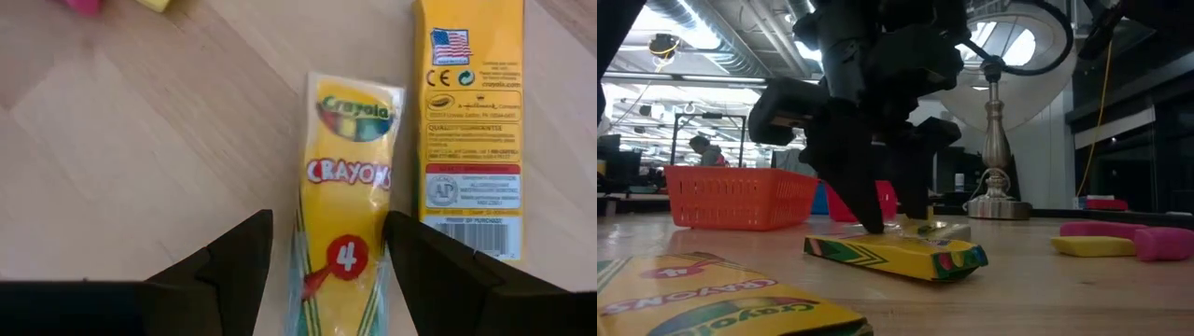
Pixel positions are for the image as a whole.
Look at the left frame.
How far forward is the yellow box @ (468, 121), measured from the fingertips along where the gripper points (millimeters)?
9 millimeters.

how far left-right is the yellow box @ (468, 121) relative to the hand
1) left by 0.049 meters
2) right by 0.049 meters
2)

